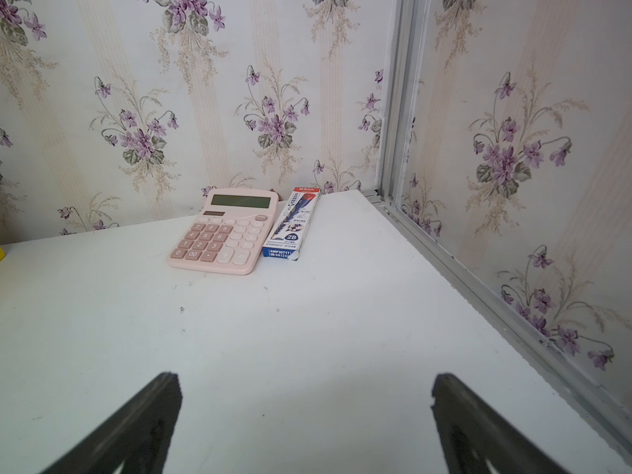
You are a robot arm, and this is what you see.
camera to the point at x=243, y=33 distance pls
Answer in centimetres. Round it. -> 39cm
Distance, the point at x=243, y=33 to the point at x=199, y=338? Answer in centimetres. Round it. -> 40cm
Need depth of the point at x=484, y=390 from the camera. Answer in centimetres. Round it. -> 22cm
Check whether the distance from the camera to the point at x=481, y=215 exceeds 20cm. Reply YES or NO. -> YES
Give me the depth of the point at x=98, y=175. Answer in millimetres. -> 414mm
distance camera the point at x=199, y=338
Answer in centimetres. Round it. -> 25cm
